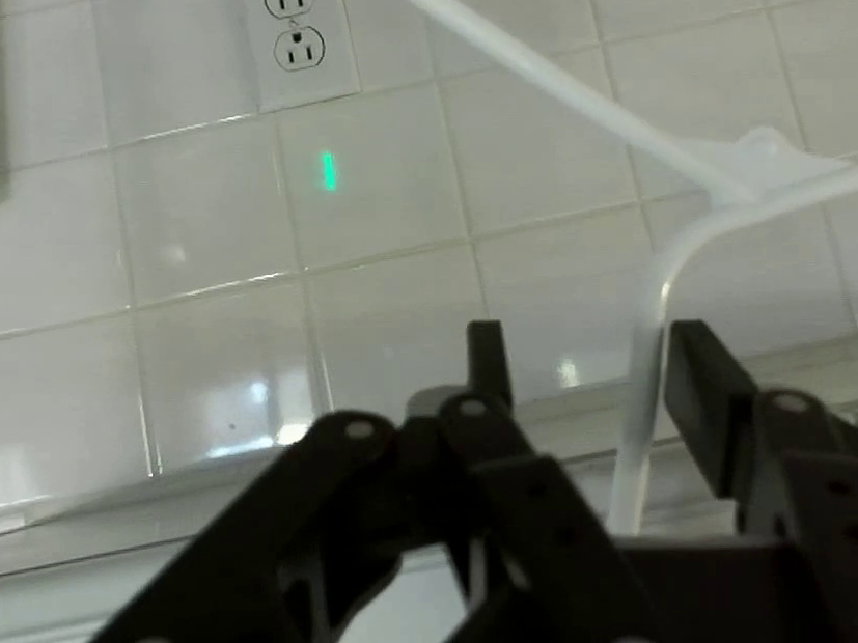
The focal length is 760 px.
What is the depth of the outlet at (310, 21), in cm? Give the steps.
True size ≈ 7.1 cm
Endpoints: (249, 34), (345, 14)
Size in the image = √((345 - 249)² + (34 - 14)²) = 98 px
Depth = focal length · true size / size in the image = 760 · 7.1 / 98 = 55.1 cm
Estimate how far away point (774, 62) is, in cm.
53.0
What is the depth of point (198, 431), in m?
0.517
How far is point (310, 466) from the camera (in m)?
0.109
